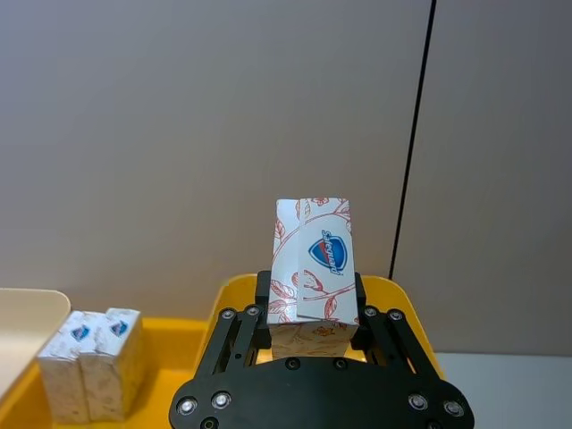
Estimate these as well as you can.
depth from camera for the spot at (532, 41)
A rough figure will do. Somewhere near 28 centimetres.
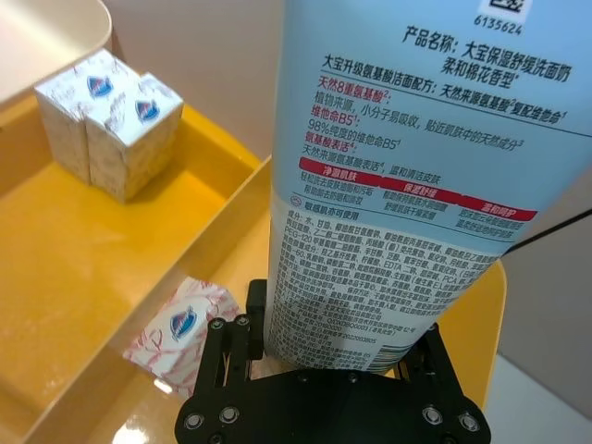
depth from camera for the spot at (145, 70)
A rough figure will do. Somewhere near 36 centimetres.
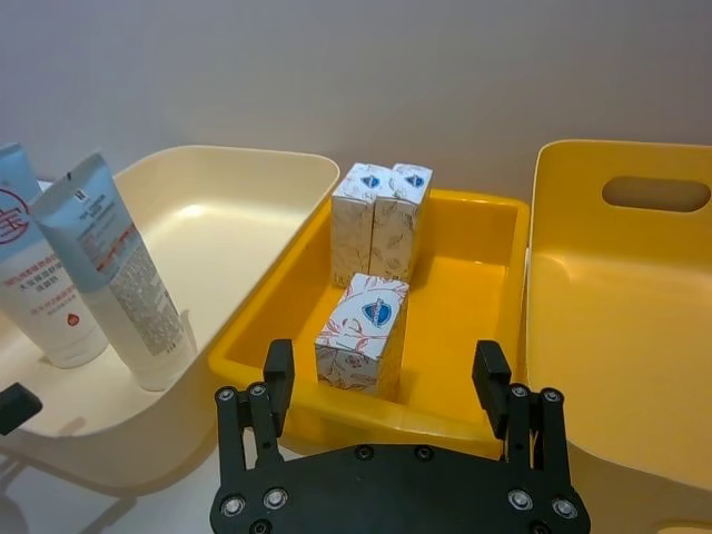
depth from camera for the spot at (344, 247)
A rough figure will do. Somewhere near 38 centimetres.
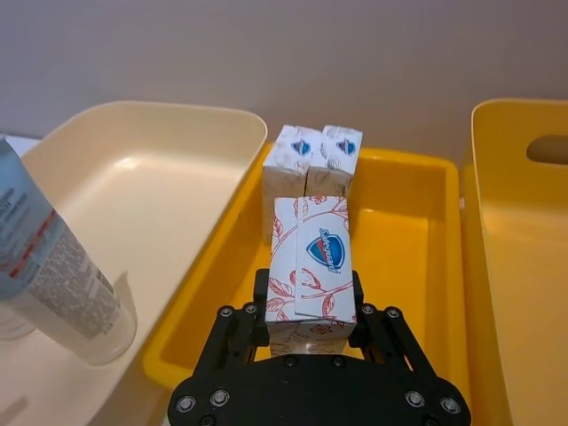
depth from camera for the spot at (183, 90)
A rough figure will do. Somewhere near 40 centimetres.
